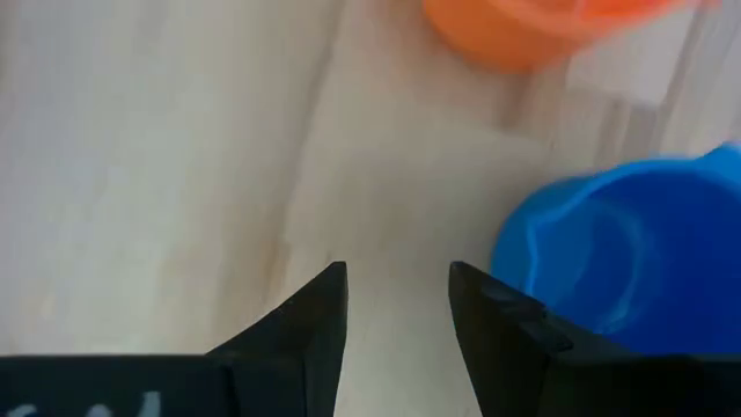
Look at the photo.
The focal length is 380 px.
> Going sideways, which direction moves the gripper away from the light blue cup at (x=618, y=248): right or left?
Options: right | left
left
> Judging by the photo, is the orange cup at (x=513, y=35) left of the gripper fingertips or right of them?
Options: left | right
right
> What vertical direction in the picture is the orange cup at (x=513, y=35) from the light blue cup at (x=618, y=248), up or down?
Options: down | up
up
